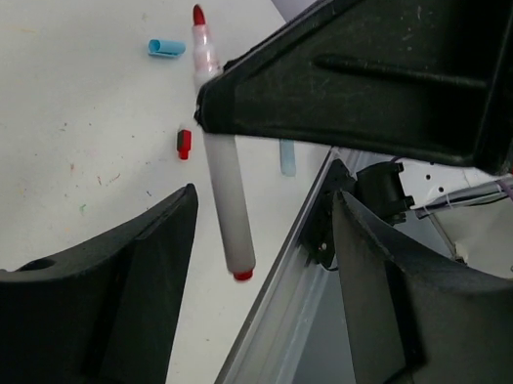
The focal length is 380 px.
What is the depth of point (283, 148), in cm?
59.0
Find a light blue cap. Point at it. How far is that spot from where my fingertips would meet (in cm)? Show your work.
Where the fingertips would meet: at (264, 197), depth ≈ 14.9 cm
Light blue cap: at (160, 47), depth ≈ 44.9 cm
Ahead = object depth − fingertip depth = 44.9 − 14.9 = 30.0 cm
Right of the fingertips ≈ -13.5 cm
Down from the fingertips ≈ -14.1 cm
Distance = √(ahead² + right² + down²) = √(30.0² + (-13.5)² + (-14.1)²) = 35.8 cm
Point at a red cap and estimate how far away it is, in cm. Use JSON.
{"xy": [245, 276], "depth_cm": 12.8}
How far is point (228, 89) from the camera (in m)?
0.105
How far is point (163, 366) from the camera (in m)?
0.108
